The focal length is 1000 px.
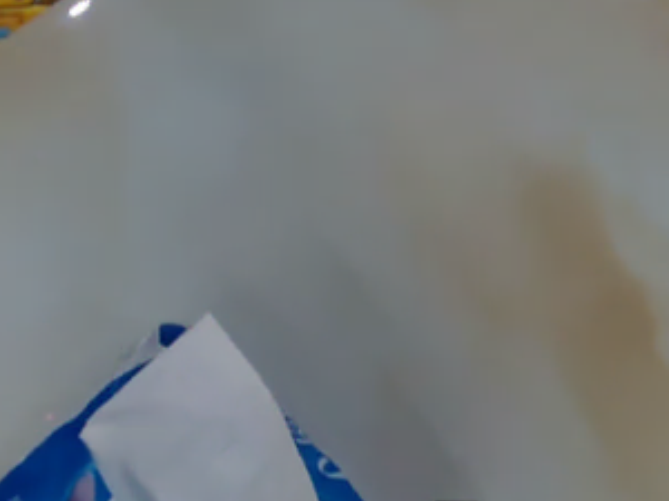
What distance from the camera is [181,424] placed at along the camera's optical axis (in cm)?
34.0

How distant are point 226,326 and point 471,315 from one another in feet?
0.315

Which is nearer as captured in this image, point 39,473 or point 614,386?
point 39,473

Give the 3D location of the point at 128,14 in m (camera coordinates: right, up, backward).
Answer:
(-0.083, 0.096, -0.412)

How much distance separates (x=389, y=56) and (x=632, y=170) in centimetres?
10.6

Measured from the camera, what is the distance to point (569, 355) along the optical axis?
38.7cm

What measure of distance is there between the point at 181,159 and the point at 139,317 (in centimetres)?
6.5

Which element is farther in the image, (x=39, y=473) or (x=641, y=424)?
(x=641, y=424)

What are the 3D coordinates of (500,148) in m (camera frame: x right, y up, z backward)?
(0.066, 0.041, -0.398)

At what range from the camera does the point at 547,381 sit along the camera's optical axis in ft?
1.265

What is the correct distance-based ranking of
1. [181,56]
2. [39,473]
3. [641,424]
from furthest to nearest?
[181,56] → [641,424] → [39,473]

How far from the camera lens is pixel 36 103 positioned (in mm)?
410

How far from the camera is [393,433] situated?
0.386m

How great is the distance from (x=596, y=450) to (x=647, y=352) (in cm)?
4.3

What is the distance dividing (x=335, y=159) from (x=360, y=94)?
0.028 m

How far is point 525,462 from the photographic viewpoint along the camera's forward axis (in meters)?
0.382

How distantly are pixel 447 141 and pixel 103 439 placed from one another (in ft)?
0.567

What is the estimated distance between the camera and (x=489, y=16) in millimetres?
405

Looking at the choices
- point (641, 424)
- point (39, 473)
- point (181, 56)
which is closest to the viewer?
point (39, 473)

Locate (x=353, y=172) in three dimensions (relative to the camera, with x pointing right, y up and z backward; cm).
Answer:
(0.8, 3.1, -40.0)

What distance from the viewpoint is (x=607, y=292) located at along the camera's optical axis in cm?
38.9

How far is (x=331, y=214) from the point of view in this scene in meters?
0.398

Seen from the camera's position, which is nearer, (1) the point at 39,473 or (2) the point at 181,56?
(1) the point at 39,473
